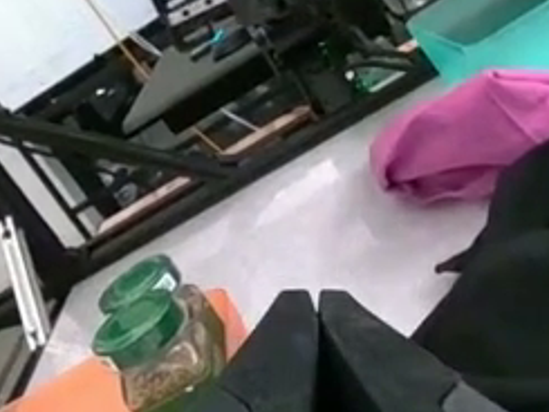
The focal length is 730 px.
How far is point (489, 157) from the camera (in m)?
0.438
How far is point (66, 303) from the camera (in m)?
0.786
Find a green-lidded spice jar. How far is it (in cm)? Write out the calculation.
Position in the image: (155, 341)
Edge pixels: (122, 388), (196, 320)
Size in pixels = sqrt((196 - 122)^2 + (388 - 320)^2) = 100 px
Physical size: about 4.6 cm
Depth = focal length * physical size / size in pixels = 730 * 4.6 / 100 = 33.6 cm
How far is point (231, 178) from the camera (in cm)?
78.4
